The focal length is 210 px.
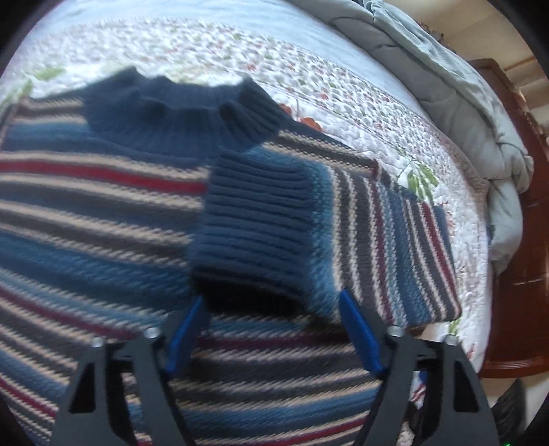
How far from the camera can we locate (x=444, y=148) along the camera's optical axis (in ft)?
1.189

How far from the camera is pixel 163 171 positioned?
0.128m

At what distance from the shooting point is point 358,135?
0.244 meters

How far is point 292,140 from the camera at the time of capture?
0.177 metres

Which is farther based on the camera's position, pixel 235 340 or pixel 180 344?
pixel 235 340

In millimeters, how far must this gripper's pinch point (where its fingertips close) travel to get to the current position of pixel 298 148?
123

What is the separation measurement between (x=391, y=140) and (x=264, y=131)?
230mm

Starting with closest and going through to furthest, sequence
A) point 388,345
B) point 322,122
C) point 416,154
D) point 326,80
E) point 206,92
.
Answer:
1. point 388,345
2. point 206,92
3. point 322,122
4. point 326,80
5. point 416,154

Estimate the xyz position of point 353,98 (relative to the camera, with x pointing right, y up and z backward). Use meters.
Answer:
(0.124, 0.211, -0.266)

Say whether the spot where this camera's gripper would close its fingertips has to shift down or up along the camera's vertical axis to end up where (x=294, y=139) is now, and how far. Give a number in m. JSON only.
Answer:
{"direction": "up", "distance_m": 0.120}

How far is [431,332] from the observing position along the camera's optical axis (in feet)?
0.727

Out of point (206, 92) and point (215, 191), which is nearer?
point (215, 191)

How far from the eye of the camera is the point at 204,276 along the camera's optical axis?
3.88 inches

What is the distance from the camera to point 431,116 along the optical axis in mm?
406

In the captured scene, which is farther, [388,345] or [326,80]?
[326,80]

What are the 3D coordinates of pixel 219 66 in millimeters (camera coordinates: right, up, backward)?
(-65, 197, -185)

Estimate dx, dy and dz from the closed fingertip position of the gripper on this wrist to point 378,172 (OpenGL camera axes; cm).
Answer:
(11.6, 10.3, -7.7)

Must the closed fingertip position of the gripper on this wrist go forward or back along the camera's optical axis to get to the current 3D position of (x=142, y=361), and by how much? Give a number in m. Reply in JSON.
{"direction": "back", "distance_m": 0.082}

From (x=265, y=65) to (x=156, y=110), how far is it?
16.8 cm

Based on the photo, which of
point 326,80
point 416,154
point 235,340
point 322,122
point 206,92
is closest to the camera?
point 235,340

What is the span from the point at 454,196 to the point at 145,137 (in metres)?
0.533

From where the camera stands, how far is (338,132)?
0.229m

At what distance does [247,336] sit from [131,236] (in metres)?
0.094

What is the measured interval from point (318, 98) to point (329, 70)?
111 millimetres

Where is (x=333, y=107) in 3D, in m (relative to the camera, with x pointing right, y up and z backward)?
(0.079, 0.169, -0.239)

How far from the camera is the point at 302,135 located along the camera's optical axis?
0.600 ft

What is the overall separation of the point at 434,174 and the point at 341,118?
0.751 ft
